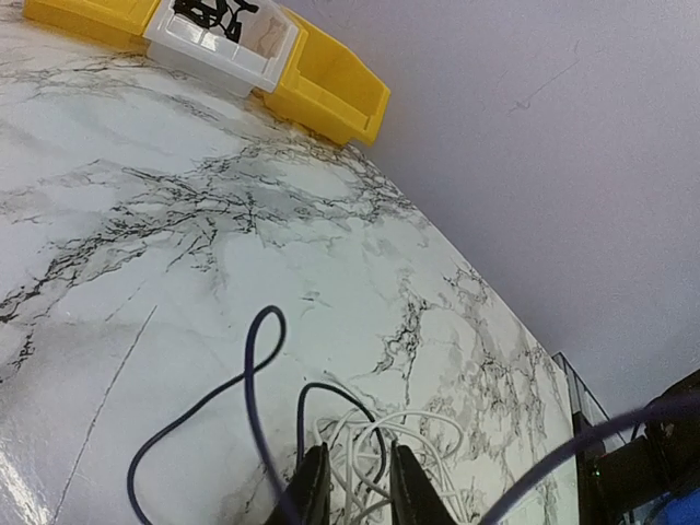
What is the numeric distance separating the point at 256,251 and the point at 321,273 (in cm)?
4.1

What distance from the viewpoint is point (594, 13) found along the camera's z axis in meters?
0.299

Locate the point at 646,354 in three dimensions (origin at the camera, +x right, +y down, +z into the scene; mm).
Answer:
(397, 116, 390)

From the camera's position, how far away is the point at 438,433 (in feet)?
0.585

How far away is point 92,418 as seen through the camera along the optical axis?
8.3 centimetres

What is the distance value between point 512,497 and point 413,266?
0.613 feet

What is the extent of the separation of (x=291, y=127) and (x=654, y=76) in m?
0.420

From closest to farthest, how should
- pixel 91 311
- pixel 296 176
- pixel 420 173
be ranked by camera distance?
pixel 91 311 → pixel 296 176 → pixel 420 173

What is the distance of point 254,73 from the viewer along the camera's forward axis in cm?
26.5

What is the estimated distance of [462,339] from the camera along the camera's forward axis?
0.267 metres

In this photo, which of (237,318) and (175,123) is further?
(175,123)

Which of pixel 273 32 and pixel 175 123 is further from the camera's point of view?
pixel 273 32

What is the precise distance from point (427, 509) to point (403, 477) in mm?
13

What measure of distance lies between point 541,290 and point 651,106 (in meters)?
0.271

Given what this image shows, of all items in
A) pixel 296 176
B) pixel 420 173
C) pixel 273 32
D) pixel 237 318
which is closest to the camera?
pixel 237 318

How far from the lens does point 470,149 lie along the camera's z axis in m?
0.416

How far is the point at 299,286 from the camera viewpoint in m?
0.186

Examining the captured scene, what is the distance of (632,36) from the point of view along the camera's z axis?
28.8cm

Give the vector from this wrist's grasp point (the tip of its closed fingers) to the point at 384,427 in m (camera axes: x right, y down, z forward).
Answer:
(0.012, 0.019, 0.065)

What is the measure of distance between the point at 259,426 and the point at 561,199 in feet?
1.347

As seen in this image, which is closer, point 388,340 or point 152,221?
point 152,221

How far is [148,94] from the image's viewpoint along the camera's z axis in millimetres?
206

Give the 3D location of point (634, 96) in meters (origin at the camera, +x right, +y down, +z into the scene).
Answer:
(0.323, -0.201, 0.313)

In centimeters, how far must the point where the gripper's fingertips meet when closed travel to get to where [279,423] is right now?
4.4

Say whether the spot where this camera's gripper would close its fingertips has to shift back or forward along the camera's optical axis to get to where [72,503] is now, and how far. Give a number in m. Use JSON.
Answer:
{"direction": "back", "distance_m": 0.030}

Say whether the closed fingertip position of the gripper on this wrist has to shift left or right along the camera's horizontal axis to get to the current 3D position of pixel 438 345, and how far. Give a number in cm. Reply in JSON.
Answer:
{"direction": "right", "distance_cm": 5.3}

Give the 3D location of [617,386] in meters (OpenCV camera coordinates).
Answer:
(0.372, 0.167, 0.420)
